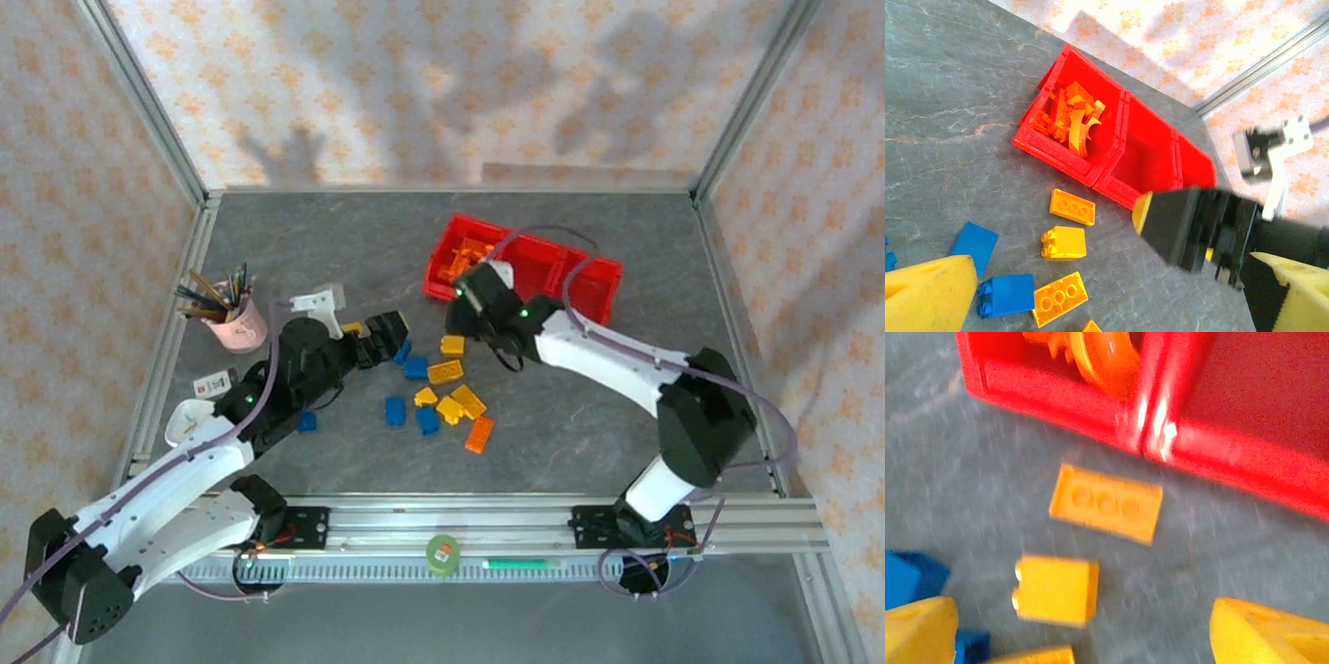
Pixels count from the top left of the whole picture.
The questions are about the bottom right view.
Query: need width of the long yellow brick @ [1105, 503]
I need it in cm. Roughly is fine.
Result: roughly 3 cm
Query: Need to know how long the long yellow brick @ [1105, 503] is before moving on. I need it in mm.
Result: roughly 64 mm
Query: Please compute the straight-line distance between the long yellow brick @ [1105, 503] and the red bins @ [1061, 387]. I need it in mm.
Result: roughly 73 mm
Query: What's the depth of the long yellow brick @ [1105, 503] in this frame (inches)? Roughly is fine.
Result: roughly 8 in
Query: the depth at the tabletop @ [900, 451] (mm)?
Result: roughly 266 mm
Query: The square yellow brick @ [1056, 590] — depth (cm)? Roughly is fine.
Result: roughly 19 cm
